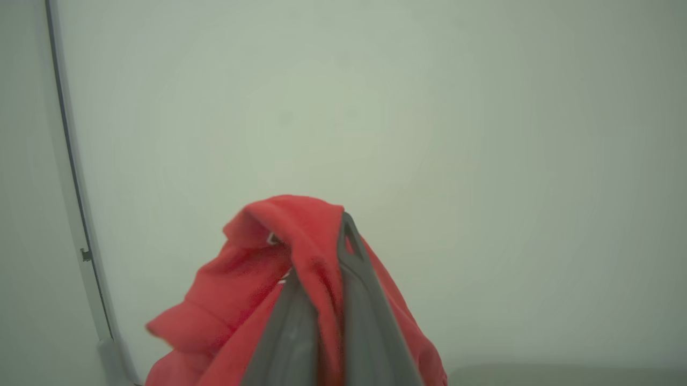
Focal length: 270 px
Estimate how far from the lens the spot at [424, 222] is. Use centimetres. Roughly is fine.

49 centimeters.

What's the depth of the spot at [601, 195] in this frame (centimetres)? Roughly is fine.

41 centimeters.

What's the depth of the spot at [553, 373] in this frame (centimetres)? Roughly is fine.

39 centimeters.

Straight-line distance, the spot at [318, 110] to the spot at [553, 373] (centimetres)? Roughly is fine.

58 centimeters.

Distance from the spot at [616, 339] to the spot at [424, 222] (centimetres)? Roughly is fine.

40 centimeters.

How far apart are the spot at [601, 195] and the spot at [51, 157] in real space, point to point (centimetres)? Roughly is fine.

118 centimeters.

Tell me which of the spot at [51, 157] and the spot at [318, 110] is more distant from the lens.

The spot at [51, 157].

